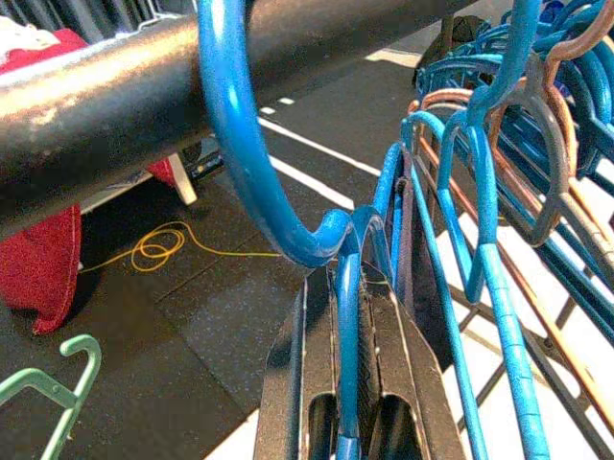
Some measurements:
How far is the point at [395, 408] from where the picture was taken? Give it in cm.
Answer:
~6.5 centimetres
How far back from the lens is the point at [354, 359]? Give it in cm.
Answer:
~7.4 centimetres
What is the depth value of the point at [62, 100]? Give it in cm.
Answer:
~6.7 centimetres
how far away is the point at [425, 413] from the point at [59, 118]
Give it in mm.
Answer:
~81 millimetres
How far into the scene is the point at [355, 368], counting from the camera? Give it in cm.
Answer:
~7.3 centimetres
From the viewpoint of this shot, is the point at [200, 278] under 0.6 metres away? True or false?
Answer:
False
